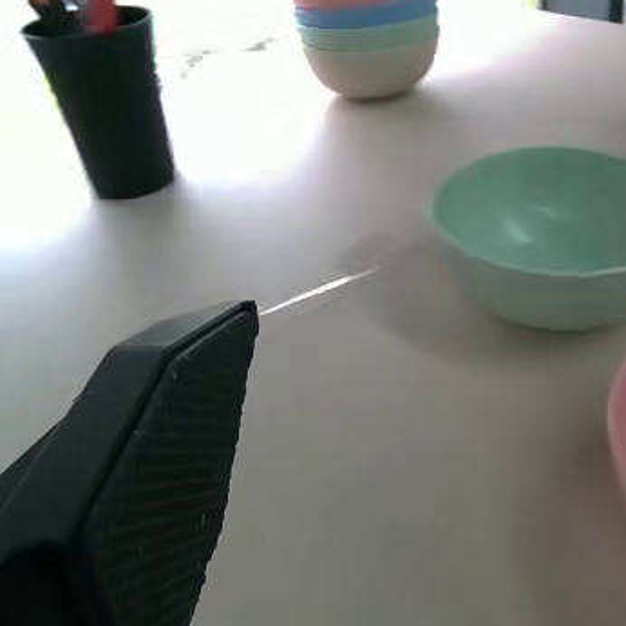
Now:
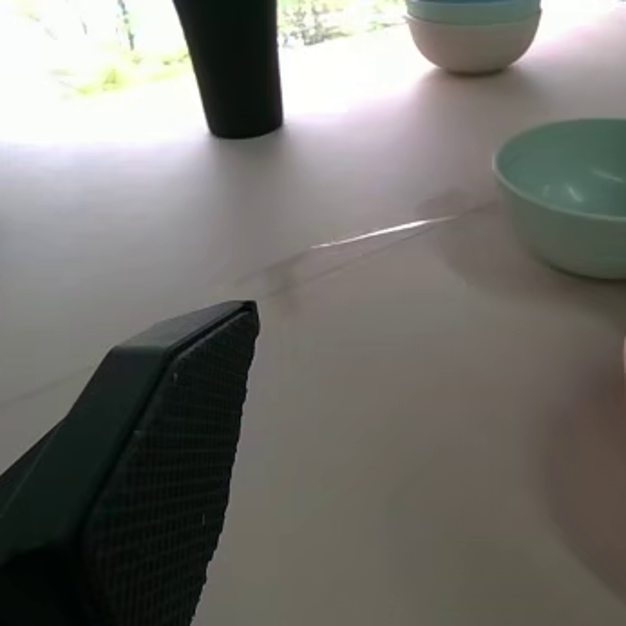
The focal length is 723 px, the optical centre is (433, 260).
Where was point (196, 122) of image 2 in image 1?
[74, 185]
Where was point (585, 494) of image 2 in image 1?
[581, 598]
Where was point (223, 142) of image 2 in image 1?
[109, 204]
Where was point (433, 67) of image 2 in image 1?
[331, 96]
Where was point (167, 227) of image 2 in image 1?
[54, 316]
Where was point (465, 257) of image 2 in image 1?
[401, 317]
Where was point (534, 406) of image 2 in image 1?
[506, 492]
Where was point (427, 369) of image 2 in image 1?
[381, 463]
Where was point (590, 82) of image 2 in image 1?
[498, 98]
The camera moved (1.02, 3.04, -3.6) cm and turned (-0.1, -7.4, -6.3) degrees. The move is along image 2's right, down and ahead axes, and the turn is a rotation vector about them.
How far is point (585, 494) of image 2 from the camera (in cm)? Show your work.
Match in image 1: (581, 598)
Lens distortion: small
Corrected for the turn = (581, 598) rotated by (0.1, 7.4, 6.3) degrees = (641, 627)
Parallax in y = 627 − 494 = 133 px
Pixels from centre = 627 − 260 = 367 px
Depth = (focal length × move down − pixels from centre × move ahead) ÷ parallax = (723 × 3.04 − 367 × (-3.6)) ÷ 133 = (2197.92 − (-1321.2)) ÷ 133 = 3519.12 ÷ 133 = 26.5 cm
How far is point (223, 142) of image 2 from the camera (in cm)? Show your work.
Match in image 1: (109, 204)
Lens distortion: small
Corrected for the turn = (109, 204) rotated by (0.1, 7.4, 6.3) degrees = (223, 177)
Parallax in y = 177 − 142 = 35 px
Pixels from centre = 177 − 260 = -83 px
Depth = (focal length × move down − pixels from centre × move ahead) ÷ parallax = (723 × 3.04 − (-83) × (-3.6)) ÷ 35 = (2197.92 − 298.8) ÷ 35 = 1899.12 ÷ 35 = 54.3 cm
